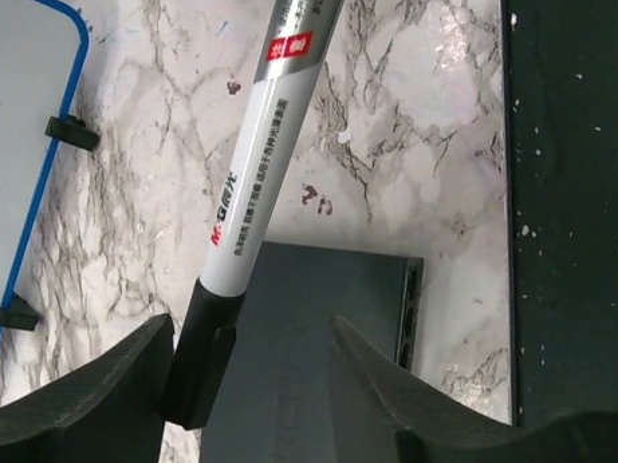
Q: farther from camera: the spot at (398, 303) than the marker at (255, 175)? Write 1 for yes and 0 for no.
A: 1
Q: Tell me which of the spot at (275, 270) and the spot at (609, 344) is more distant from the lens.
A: The spot at (275, 270).
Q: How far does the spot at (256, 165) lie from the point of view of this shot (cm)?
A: 9.2 cm.
